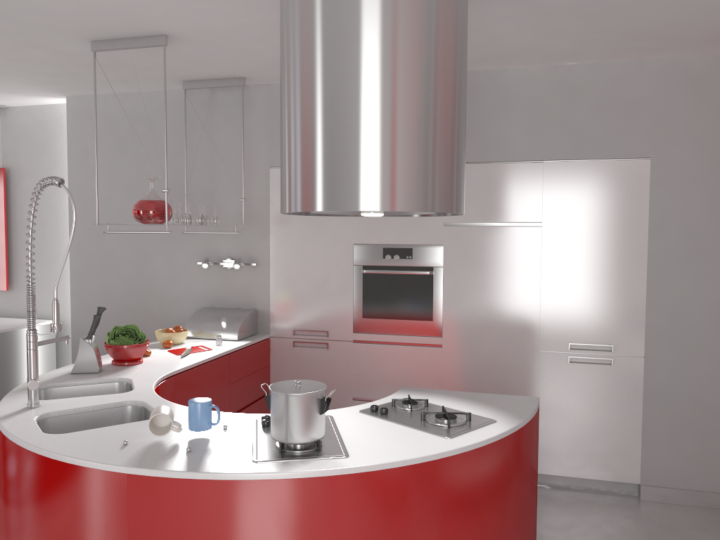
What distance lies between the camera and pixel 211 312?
4284 mm

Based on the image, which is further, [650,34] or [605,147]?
[605,147]

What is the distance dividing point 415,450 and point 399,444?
8 centimetres

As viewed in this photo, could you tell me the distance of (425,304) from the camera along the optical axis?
4034 millimetres

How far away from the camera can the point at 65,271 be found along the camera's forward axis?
5018 mm

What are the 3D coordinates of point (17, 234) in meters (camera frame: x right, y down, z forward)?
(-2.81, -0.29, 5.12)

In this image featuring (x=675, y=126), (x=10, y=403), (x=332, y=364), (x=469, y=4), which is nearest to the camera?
(x=10, y=403)

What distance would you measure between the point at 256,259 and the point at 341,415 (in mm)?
2125

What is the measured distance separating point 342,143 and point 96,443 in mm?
1281

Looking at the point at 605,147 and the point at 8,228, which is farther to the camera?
the point at 8,228

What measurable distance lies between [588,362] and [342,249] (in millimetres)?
1705

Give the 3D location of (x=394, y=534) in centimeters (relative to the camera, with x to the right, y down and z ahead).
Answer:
(11, 82, 194)

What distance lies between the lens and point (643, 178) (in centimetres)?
365

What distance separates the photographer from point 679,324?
364cm

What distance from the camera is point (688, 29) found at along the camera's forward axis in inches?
122

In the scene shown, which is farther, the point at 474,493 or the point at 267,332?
the point at 267,332

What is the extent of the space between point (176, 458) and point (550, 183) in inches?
109

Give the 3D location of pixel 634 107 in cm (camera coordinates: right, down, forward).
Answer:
(160, -95, 364)

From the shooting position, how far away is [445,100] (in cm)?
195

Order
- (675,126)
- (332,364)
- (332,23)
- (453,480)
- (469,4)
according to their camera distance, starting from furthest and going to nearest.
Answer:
(332,364)
(675,126)
(469,4)
(453,480)
(332,23)

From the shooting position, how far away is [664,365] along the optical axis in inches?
145

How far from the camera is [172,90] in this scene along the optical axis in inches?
175

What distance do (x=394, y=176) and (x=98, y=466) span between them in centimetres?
126
